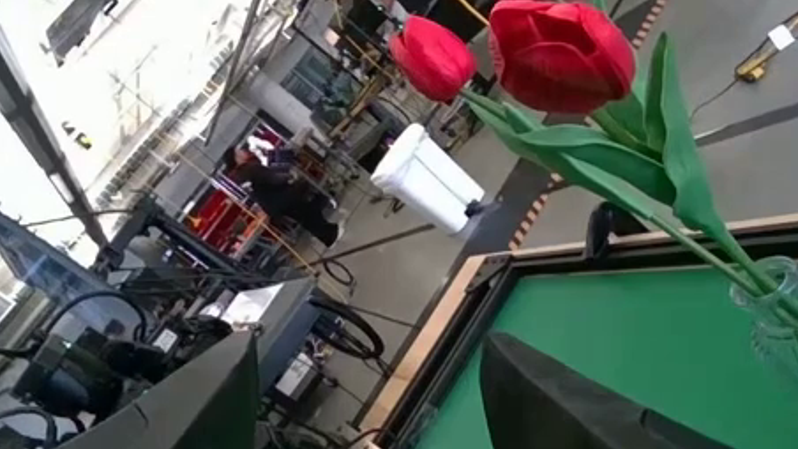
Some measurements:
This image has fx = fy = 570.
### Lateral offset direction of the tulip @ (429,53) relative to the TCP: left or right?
right

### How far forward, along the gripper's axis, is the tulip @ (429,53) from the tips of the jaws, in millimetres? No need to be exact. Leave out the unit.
207

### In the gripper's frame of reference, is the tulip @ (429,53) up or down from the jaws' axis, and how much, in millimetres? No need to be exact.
up 53

